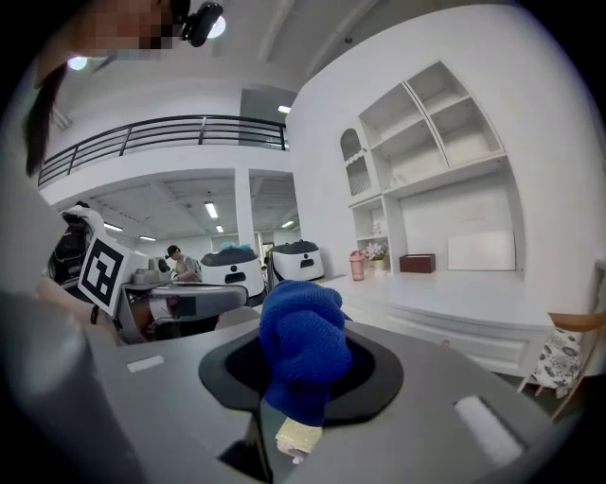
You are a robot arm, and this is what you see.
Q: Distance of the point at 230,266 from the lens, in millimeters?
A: 1060 mm
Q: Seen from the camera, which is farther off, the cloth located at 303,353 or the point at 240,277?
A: The point at 240,277
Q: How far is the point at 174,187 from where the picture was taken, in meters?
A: 2.172 m
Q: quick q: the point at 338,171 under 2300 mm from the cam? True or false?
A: True
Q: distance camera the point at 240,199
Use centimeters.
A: 197.3 cm
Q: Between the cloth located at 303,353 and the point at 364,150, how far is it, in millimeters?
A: 1133 mm
